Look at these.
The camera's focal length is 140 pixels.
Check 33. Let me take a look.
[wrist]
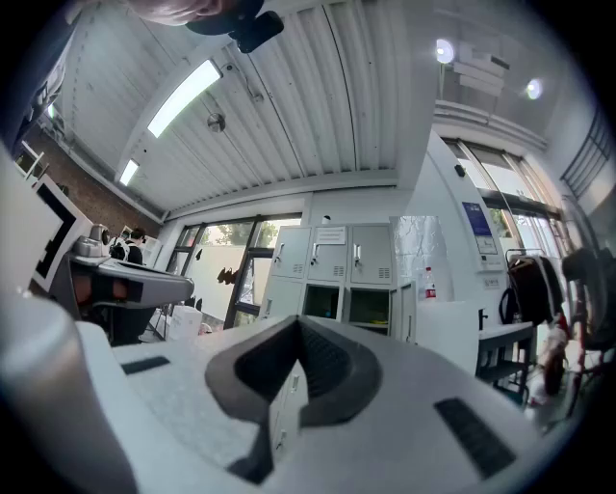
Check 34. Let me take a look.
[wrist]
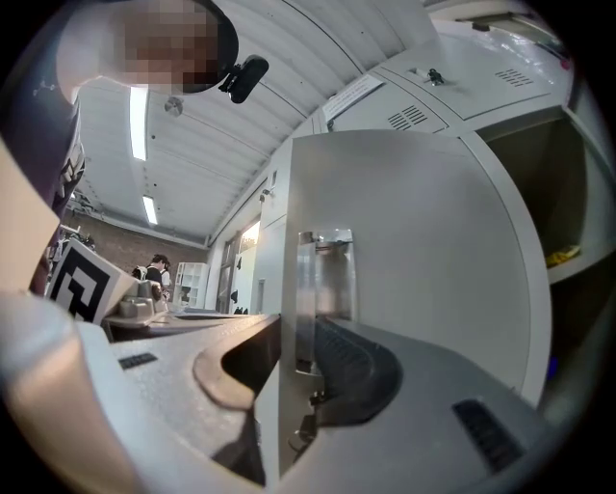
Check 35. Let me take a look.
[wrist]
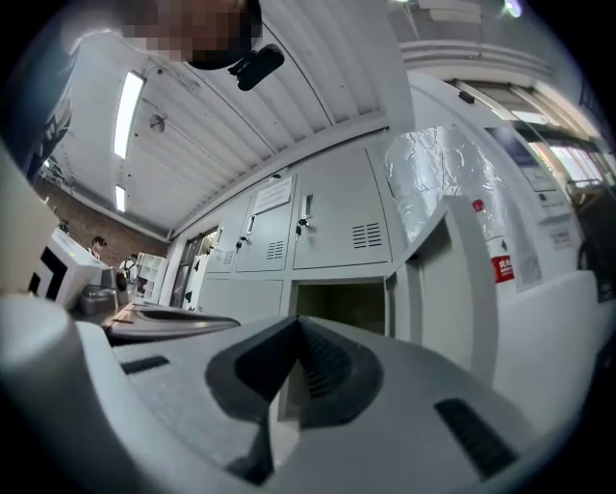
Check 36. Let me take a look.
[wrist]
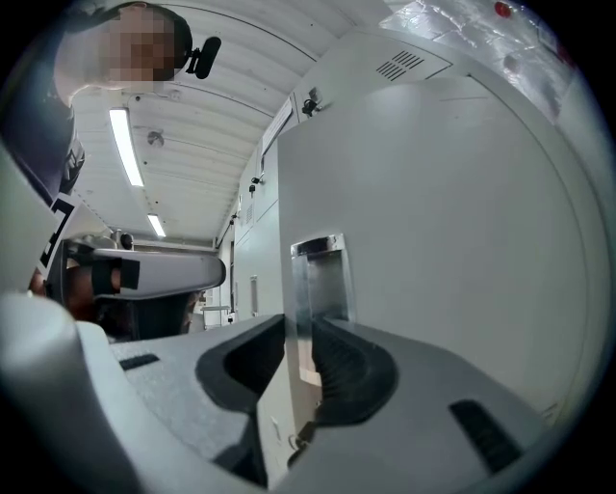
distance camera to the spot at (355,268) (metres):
0.10
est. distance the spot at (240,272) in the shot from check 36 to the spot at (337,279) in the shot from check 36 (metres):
0.54
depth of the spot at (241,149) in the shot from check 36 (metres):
1.60
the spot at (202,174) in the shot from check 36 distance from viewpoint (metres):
1.86
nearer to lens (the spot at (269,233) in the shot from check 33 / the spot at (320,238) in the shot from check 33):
spot at (320,238) in the shot from check 33
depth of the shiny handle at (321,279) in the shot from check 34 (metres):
0.11
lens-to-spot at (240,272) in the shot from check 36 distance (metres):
0.57
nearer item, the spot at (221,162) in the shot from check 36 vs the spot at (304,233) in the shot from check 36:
spot at (304,233) in the shot from check 36
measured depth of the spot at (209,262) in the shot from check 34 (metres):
3.59
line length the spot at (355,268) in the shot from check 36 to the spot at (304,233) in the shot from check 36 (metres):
0.05
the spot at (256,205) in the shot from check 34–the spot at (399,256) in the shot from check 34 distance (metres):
2.42
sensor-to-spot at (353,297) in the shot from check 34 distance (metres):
0.10
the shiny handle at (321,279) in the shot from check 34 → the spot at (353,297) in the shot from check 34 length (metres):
0.03
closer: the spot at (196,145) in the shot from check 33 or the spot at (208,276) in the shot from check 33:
spot at (196,145) in the shot from check 33
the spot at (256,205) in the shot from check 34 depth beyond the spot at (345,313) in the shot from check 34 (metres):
2.18
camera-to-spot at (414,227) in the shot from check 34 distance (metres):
0.11
